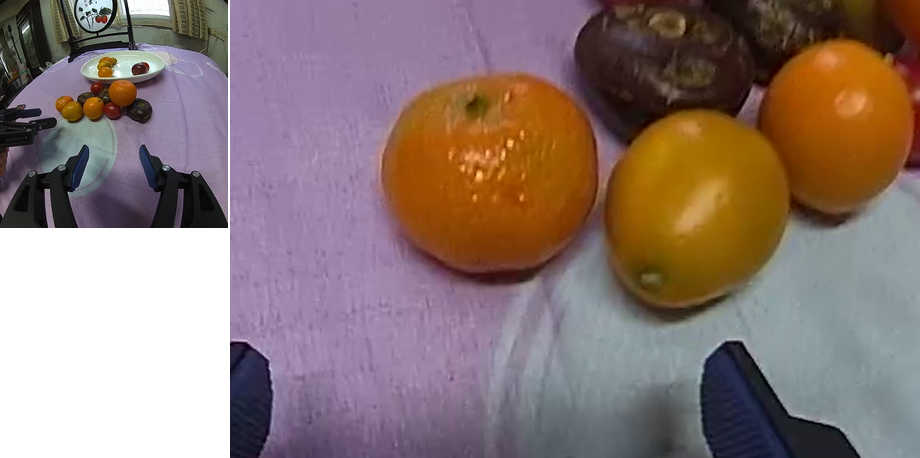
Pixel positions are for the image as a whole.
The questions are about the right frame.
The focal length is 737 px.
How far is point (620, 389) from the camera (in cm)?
14.0
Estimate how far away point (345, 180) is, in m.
0.164
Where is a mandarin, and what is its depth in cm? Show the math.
Pixel: (489, 171)
Edge pixels: (381, 175), (598, 175)
Size in pixels = 598 - 381 = 217 px
Physical size ~ 4.3 cm
Distance from the camera = focal length * physical size / size in pixels = 737 * 4.3 / 217 = 14.6 cm
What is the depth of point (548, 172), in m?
0.138
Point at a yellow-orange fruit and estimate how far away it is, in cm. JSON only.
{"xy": [693, 206], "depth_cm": 13.1}
